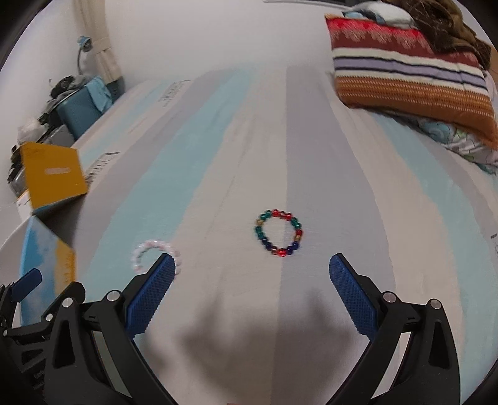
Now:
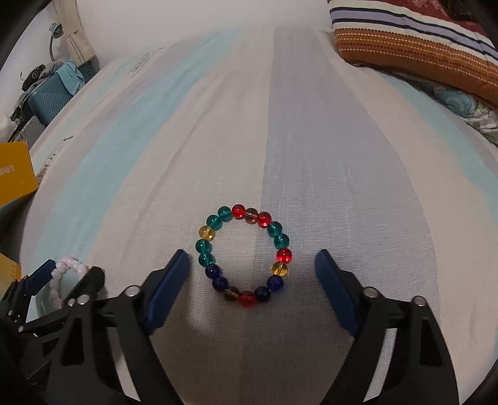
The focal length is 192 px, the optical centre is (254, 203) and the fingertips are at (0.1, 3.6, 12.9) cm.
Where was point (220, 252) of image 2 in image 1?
[267, 233]
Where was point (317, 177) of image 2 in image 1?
[317, 197]
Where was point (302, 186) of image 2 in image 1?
[308, 202]
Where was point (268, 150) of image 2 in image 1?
[288, 180]
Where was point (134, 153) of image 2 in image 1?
[196, 176]
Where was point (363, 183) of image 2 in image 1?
[348, 202]
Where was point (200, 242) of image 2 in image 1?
[257, 228]
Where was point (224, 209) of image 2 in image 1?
[267, 211]
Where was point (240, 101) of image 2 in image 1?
[266, 143]
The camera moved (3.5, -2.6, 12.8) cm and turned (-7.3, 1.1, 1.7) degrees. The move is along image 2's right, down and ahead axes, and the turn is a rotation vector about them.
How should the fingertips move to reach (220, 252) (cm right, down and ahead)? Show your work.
In image 1: (267, 233)
Lens distortion: small
Corrected for the turn = (267, 233) rotated by (7.3, -1.1, -1.7) degrees = (264, 208)
Shift in x = 264 - 220 = 44 px
Pixels from centre = 264 - 254 = 10 px
Depth = (focal length × move right - pixels from centre × move ahead) / shift = (192 × 3.5 - 10 × 12.8) / 44 = (672 - 128) / 44 = 544 / 44 = 12.4 cm
Right of the camera = (x - centre x) × depth / focal length = (220 - 254) × 12.4 / 192 = -2.2 cm
Down from the camera = (y - centre y) × depth / focal length = (252 - 203) × 12.4 / 192 = 3.2 cm
From the fingertips = (right, down, depth) - fingertips = (-2.2, 3.2, 12.4) - (0.1, 3.6, 12.9) = (-2.3, -0.4, -0.5) cm
Is that point where the fingertips would close? maybe
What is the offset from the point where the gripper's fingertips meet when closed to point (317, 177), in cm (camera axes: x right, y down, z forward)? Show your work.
In image 1: (317, 197)
Lens distortion: small
Corrected for the turn = (317, 197) rotated by (7.3, -1.1, -1.7) degrees = (313, 171)
Shift in y = 171 - 177 = -6 px, too small to triangulate
Depth by eye ≈ 15.2 cm
Right of the camera ≈ 5.3 cm
Down from the camera ≈ -2.1 cm
From the fingertips = (right, down, depth) - fingertips = (5.3, -2.1, 15.2) - (0.1, 3.6, 12.9) = (5.2, -5.7, 2.3) cm
Is that point where the fingertips would close? no
